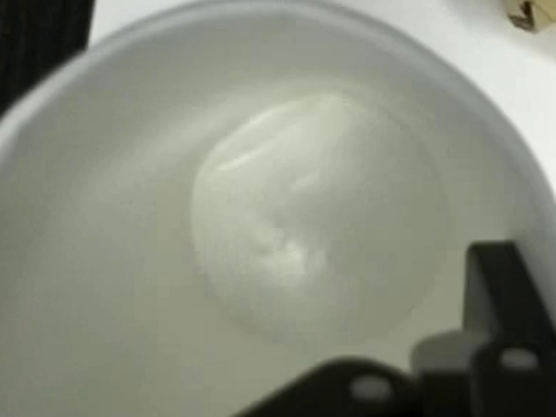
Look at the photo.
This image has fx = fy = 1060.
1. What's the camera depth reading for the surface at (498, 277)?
15.1 centimeters.
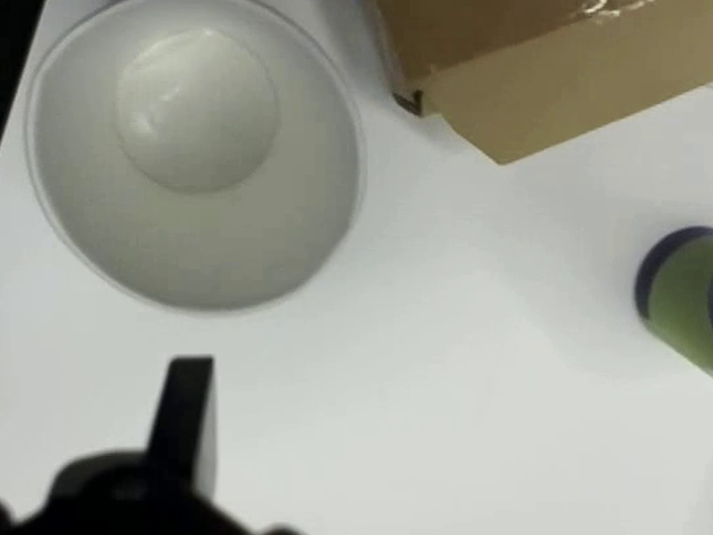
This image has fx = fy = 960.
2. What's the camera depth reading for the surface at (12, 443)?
39.3 centimeters.
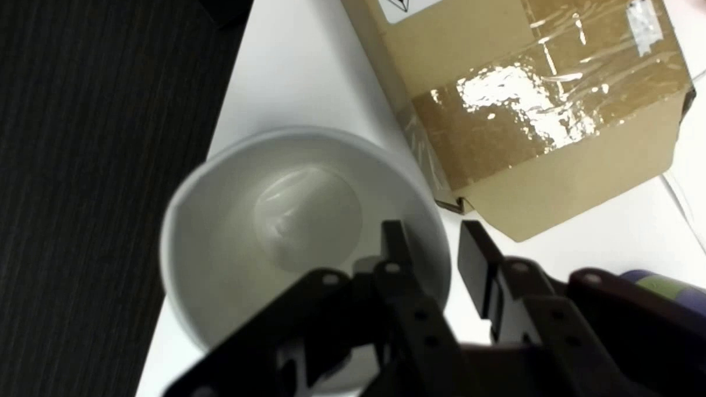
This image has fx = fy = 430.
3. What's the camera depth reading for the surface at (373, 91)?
25.4 centimeters.
